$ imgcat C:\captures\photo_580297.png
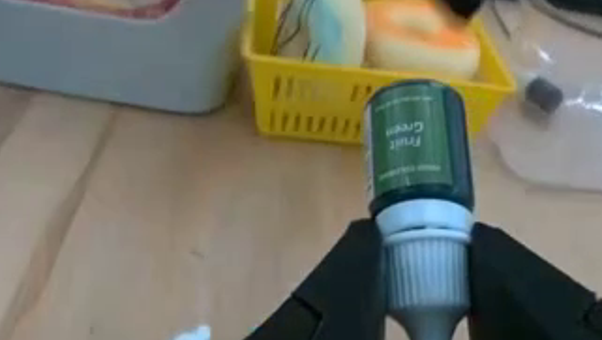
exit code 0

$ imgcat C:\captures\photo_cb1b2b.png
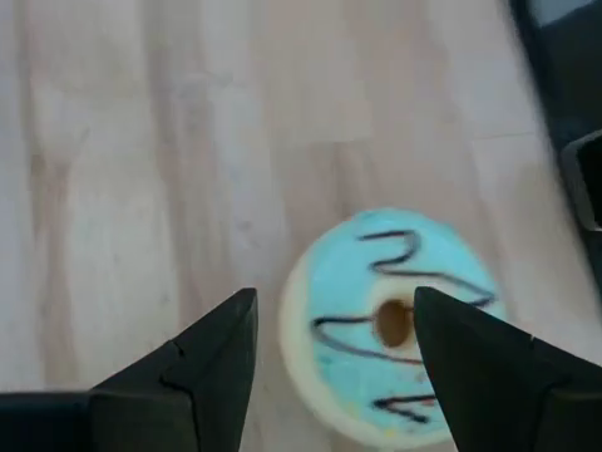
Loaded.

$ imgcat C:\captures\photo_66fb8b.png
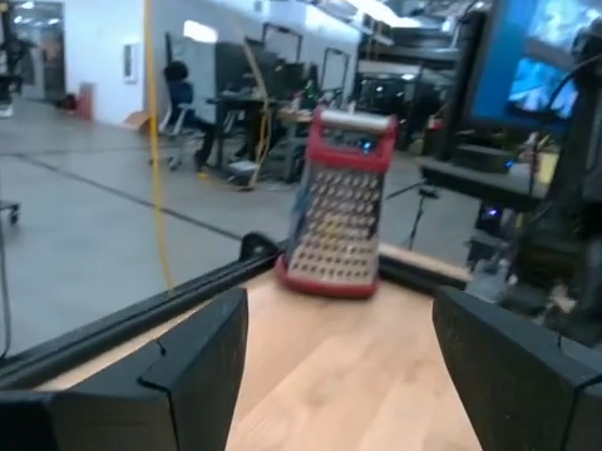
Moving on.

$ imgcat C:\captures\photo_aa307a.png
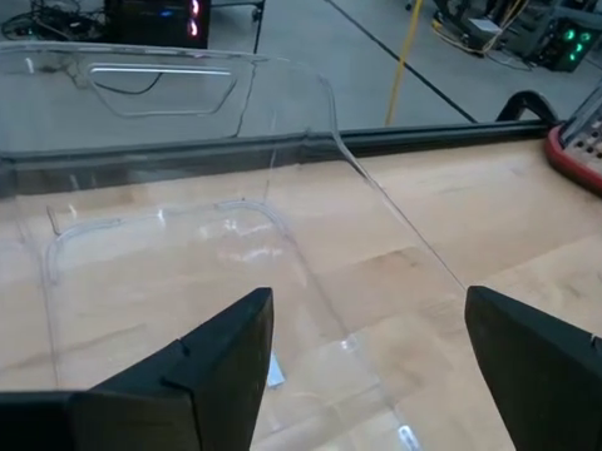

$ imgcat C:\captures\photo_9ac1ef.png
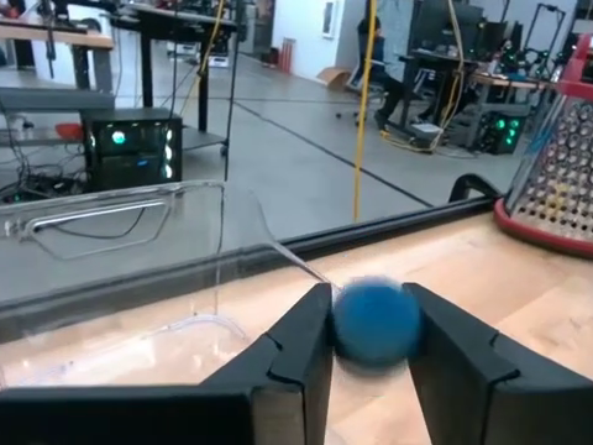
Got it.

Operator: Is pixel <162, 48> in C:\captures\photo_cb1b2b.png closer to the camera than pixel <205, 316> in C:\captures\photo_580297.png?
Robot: yes
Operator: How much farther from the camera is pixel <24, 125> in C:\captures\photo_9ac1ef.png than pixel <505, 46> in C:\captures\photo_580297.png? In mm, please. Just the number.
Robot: 2272
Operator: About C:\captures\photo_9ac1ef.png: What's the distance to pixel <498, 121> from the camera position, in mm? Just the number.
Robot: 4373
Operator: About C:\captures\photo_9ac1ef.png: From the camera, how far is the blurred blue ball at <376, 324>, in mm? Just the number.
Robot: 84
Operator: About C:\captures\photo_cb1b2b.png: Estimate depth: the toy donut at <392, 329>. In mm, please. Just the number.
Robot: 135
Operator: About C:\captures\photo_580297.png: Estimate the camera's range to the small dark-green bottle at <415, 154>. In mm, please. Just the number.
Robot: 102
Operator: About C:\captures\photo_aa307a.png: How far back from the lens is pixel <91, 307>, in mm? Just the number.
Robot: 222
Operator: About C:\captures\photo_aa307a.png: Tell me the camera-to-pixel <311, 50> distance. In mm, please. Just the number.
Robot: 2853
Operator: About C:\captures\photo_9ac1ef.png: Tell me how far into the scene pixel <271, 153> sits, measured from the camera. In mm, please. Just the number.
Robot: 3493
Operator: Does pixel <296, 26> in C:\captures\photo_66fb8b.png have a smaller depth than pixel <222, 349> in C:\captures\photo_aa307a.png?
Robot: no
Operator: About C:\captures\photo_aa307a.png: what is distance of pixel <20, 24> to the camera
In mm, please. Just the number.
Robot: 2212
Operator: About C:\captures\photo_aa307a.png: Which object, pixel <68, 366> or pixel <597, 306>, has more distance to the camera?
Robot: pixel <597, 306>
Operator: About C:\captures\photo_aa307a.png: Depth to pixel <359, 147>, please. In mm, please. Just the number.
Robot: 392
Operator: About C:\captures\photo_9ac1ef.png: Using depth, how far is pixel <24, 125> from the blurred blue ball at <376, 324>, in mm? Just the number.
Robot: 3313
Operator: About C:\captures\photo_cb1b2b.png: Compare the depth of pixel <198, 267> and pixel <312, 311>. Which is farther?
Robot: pixel <198, 267>
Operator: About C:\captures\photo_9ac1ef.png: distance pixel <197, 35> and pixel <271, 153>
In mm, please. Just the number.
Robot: 1087
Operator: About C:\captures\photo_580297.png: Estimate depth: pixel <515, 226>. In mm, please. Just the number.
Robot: 322
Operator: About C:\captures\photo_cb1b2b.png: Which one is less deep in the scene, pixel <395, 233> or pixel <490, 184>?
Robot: pixel <395, 233>
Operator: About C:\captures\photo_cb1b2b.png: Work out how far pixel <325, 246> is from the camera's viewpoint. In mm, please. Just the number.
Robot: 138
